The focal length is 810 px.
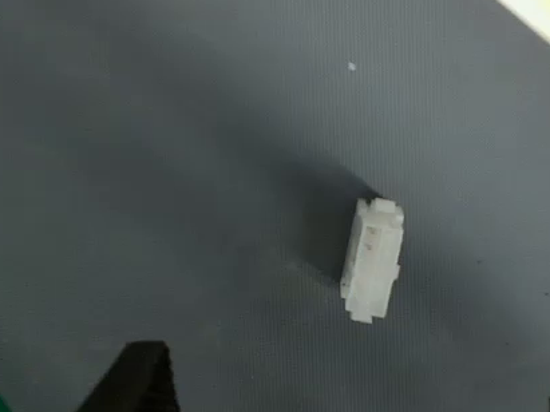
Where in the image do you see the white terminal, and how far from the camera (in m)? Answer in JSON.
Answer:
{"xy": [375, 261], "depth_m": 0.200}

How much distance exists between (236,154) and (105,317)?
5.9 cm

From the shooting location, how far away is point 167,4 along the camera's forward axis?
0.710 ft

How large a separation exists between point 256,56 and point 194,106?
0.021m

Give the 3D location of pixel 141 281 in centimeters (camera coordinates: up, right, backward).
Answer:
(-2.1, -3.7, -22.9)

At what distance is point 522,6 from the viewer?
0.206 meters

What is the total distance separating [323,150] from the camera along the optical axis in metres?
0.218

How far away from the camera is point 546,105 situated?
0.210 metres

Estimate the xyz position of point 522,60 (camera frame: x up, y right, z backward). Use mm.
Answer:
(38, 65, -209)

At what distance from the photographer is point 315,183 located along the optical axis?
220mm

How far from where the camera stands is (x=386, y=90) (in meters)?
0.214

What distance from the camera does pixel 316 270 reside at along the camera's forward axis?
0.224m

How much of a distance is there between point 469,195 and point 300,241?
47 millimetres

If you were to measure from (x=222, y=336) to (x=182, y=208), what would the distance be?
38 millimetres

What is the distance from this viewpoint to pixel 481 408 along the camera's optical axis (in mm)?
225
